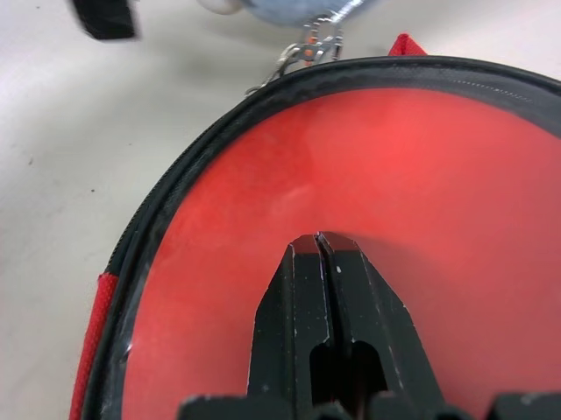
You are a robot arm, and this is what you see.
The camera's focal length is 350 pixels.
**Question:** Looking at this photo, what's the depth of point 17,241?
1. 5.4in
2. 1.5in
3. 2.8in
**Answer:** 1

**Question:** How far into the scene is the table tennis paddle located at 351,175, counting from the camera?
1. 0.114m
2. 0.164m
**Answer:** 1

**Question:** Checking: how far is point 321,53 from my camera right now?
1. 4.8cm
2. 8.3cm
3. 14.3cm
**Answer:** 3

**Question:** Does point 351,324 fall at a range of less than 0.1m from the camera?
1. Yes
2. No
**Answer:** 1

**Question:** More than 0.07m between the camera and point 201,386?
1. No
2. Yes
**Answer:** 2

